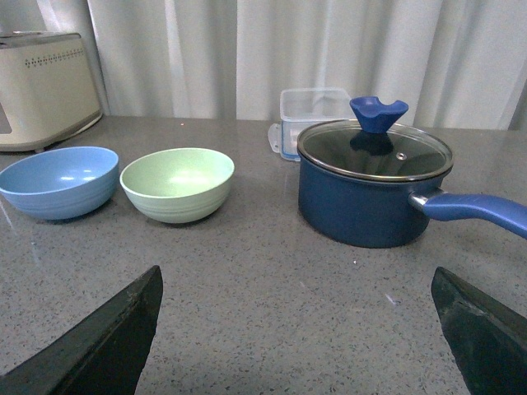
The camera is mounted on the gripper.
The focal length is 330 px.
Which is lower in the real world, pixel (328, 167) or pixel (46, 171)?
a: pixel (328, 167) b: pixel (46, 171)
b
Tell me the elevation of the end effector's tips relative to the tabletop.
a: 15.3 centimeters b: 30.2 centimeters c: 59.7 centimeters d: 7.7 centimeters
a
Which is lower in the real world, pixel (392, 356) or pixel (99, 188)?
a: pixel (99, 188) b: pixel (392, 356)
b
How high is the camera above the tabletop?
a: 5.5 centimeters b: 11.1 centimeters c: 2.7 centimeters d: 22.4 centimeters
d
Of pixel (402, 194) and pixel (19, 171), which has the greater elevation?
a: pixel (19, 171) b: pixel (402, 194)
b
